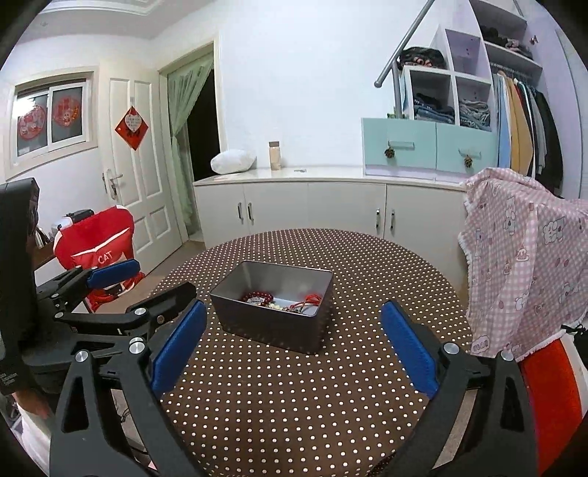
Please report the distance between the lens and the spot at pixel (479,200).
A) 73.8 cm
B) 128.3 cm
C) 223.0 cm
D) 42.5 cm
A

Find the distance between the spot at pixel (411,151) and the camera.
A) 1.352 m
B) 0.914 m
B

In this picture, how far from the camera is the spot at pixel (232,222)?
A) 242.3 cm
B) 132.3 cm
B

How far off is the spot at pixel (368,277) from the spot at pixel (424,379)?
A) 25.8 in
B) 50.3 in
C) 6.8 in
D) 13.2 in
D

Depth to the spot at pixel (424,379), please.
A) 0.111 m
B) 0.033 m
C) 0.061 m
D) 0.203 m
C

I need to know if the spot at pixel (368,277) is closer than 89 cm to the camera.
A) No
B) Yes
B

